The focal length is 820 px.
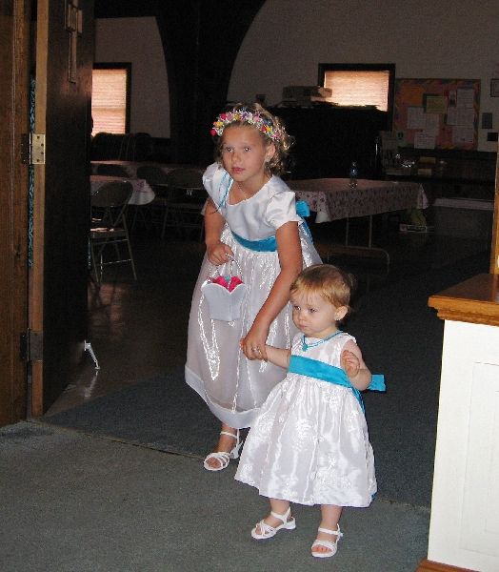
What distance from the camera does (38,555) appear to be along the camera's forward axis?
6.76 feet

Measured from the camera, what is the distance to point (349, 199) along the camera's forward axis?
270 inches

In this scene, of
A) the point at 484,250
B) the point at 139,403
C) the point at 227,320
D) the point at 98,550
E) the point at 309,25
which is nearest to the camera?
the point at 98,550

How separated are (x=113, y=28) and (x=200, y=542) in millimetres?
11751

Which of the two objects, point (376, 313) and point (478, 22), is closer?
point (376, 313)

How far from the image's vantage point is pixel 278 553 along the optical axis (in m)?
2.12

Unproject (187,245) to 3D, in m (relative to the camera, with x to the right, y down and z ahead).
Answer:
(-0.67, -0.43, 8.74)

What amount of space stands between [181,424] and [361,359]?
1199mm

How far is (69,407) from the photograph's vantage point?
10.7ft

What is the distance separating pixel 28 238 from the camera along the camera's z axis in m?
3.05

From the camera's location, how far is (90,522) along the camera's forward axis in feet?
7.38

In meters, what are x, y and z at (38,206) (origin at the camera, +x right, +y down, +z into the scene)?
(-0.76, -0.29, 2.95)

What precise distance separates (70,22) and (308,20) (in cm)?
902

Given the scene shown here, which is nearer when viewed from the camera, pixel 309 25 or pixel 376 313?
pixel 376 313

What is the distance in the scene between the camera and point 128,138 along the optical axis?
11.6 m

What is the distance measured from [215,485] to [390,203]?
5.54 metres

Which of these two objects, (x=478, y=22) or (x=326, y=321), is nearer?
(x=326, y=321)

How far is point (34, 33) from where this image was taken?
352 centimetres

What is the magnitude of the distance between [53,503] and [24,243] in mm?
1034

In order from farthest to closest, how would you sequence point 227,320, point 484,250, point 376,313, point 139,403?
point 484,250
point 376,313
point 139,403
point 227,320

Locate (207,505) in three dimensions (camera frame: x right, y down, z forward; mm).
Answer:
(-124, 640, 2387)

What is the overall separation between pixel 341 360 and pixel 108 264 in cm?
479

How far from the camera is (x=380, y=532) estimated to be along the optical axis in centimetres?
228
